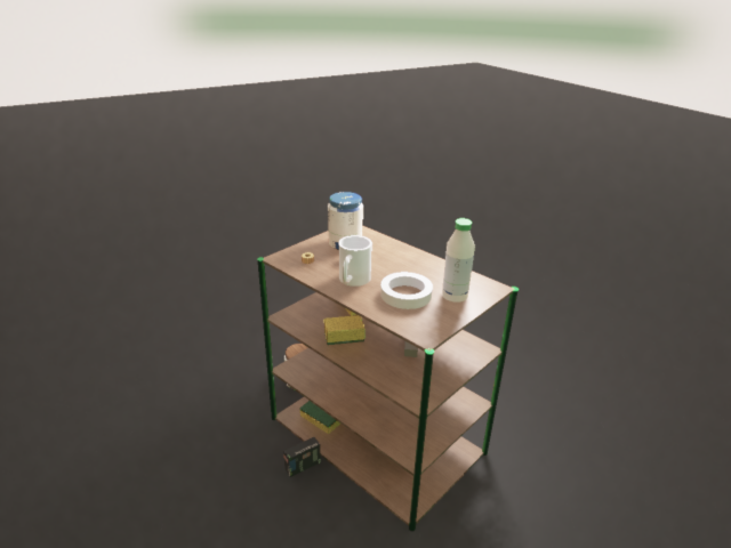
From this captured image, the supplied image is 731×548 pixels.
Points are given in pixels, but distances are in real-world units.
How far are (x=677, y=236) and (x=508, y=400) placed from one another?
5.052 ft

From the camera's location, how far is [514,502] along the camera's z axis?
1.29 metres

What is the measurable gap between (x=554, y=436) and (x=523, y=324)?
1.719 ft

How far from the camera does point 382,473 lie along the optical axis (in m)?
1.35

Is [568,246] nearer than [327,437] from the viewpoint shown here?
No

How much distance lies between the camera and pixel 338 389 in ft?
4.49

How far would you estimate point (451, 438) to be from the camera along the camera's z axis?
1.24 metres

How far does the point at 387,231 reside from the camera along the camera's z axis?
101.16 inches

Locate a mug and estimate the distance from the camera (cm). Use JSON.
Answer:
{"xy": [354, 260], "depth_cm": 113.7}

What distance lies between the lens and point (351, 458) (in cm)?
138.9

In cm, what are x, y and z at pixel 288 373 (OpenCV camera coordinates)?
(-19.9, 25.9, 141.6)

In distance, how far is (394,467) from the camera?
4.485 feet

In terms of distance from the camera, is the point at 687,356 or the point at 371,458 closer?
the point at 371,458

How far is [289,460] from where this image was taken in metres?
1.31

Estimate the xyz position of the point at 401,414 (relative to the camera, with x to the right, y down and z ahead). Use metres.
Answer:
(0.085, 0.334, 1.297)

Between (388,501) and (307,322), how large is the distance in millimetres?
461

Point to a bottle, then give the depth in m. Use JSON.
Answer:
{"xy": [458, 263], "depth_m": 1.077}

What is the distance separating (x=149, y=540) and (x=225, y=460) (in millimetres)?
250

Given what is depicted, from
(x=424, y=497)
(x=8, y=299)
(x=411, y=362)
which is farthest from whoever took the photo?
(x=8, y=299)

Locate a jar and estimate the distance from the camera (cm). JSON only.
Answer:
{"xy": [344, 217], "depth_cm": 125.7}

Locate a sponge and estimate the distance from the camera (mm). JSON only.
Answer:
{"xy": [344, 330], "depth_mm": 1245}
